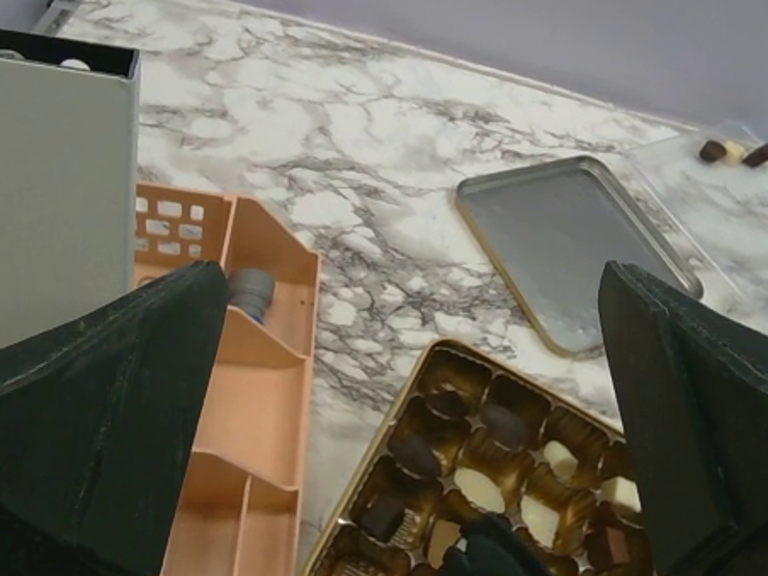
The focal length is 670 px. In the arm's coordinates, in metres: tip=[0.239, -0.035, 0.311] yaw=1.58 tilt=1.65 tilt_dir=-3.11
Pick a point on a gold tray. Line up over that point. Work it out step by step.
Gold tray: at (350, 561)
Where the gripper would land: below the image
Offset right in the image: about 0.042 m
Offset up in the image: about 0.023 m
Image right, in the arm's axes = (cos(yaw), sin(yaw)) = (cos(1.58), sin(1.58)) = (-0.009, 1.000)
Image up, in the arm's axes = (-sin(yaw), cos(yaw)) = (-1.000, -0.009)
Move = offset right * image right + offset up * image up = 0.042 * (-0.009, 1.000) + 0.023 * (-1.000, -0.009) = (-0.023, 0.042) m
New position = tip + move = (0.239, -0.035) + (-0.023, 0.042) = (0.216, 0.007) m
Length of the move = sqrt((-0.023)^2 + 0.042^2) = 0.048 m
Already lined up (within 0.02 m)? 0.048 >= 0.02, so no
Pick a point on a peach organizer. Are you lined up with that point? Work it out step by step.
Peach organizer: at (237, 519)
Where the gripper would land: below the image
Offset right in the image: about -0.024 m
Offset up in the image: about 0.035 m
Image right, in the arm's axes = (cos(yaw), sin(yaw)) = (cos(1.58), sin(1.58)) = (-0.009, 1.000)
Image up, in the arm's axes = (-sin(yaw), cos(yaw)) = (-1.000, -0.009)
Move = offset right * image right + offset up * image up = -0.024 * (-0.009, 1.000) + 0.035 * (-1.000, -0.009) = (-0.035, -0.024) m
New position = tip + move = (0.239, -0.035) + (-0.035, -0.024) = (0.204, -0.059) m
Length of the move = sqrt((-0.035)^2 + (-0.024)^2) = 0.042 m
Lined up (within 0.02 m)? 0.042 >= 0.02, so no
